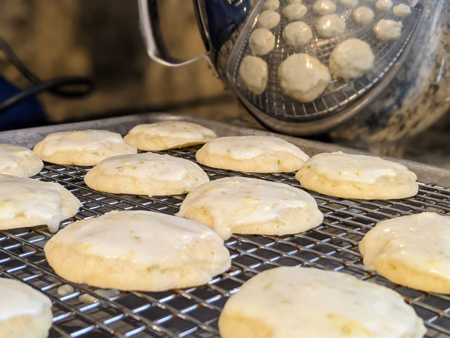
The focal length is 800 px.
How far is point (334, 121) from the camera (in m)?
0.446
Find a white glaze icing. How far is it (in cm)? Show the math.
Location: (135, 236)
Edge pixels: (54, 236), (216, 236)
Apparent size = 216 - 54 = 162 px
Real size ~ 6.1 cm
Depth = focal length * real size / apparent size = 800 * 6.1 / 162 = 30.1 cm
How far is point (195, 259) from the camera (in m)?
0.297
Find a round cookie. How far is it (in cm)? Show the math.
Location: (137, 252)
Edge pixels: (44, 249), (229, 254)
Apparent size = sqrt((229 - 44)**2 + (254 - 249)**2) = 185 px
Real size ~ 6.8 cm
Depth = focal length * real size / apparent size = 800 * 6.8 / 185 = 29.4 cm
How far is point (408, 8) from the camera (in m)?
0.406
